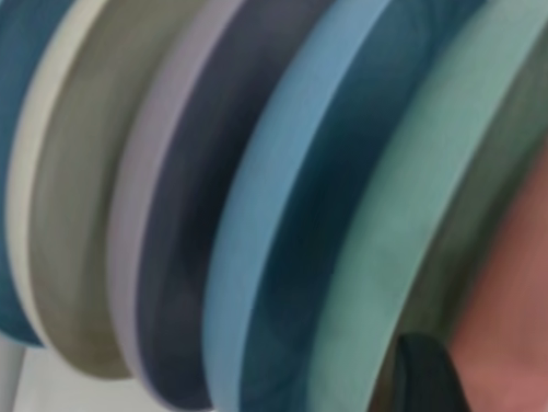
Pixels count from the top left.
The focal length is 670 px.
- I'd like the distance from the camera to the spot at <404, 384>.
- Depth: 10.6cm.
- What is the depth value of the spot at <10, 382>?
- About 44.2cm.
- Distance, the spot at <138, 391> to the spot at <404, 384>?
- Approximately 33.3cm.
- Depth estimate for the spot at <138, 391>, please.
- That's 41.0cm.
- Along the viewing direction, how far away is the spot at <42, 362>?
- It's roughly 43.5cm from the lens.
